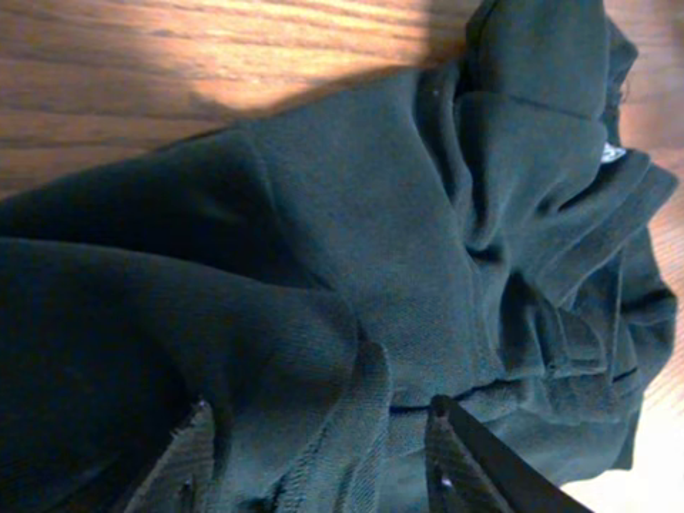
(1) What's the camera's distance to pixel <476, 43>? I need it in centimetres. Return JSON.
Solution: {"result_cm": 17.3}
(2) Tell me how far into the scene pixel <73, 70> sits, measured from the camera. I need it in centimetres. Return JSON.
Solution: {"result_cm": 11.8}
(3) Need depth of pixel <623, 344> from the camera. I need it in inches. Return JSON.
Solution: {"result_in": 8.3}
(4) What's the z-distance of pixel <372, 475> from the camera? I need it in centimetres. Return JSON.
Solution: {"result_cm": 11.9}
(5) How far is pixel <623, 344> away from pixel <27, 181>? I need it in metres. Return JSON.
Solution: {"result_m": 0.232}
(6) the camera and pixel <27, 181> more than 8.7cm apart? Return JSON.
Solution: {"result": true}
